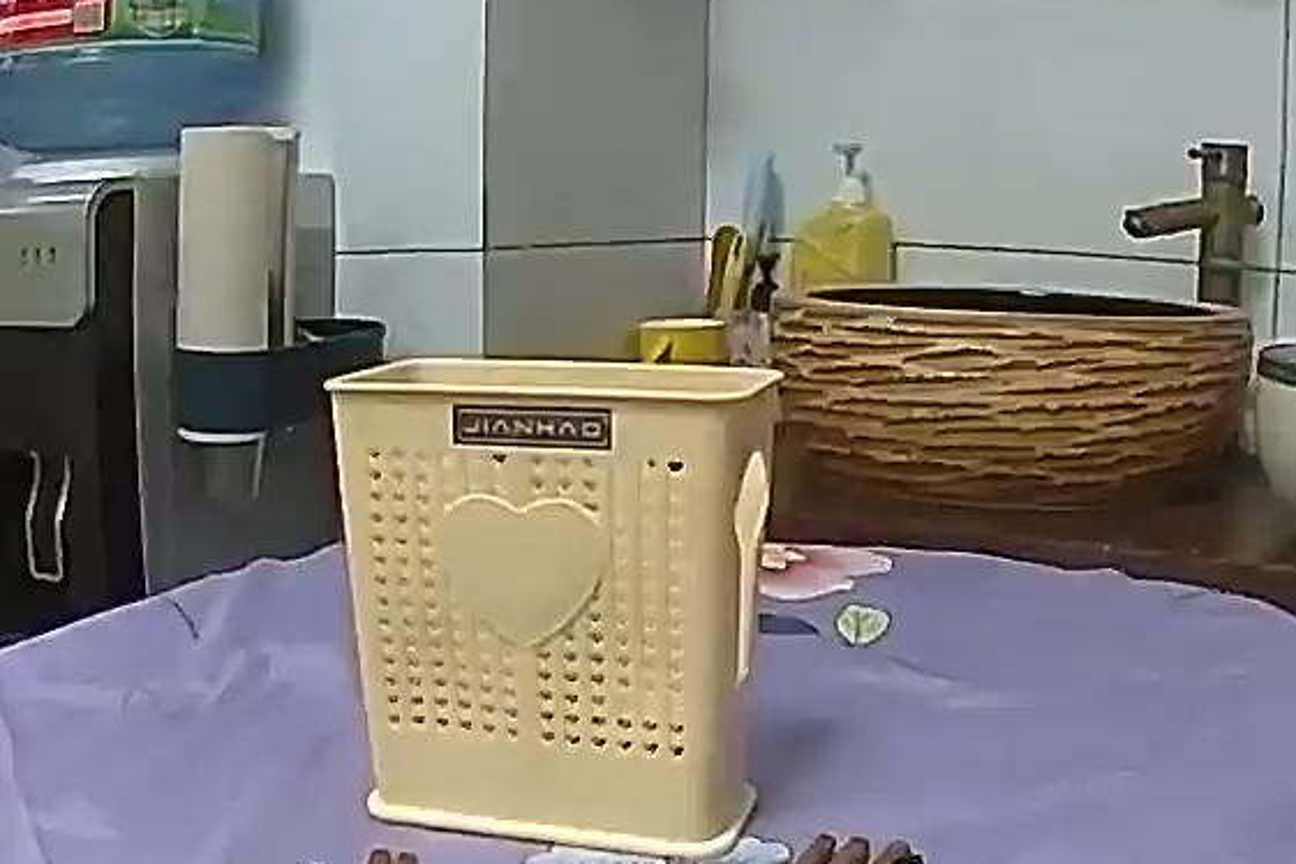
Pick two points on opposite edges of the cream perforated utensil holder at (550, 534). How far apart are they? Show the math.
Actual size ≈ 13.6 cm
Opposite edges: (354, 596), (754, 613)
Size in pixels = √((754 - 354)² + (613 - 596)²) = 400 px
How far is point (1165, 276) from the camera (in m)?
1.299
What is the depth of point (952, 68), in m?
1.321
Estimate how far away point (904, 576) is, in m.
0.805
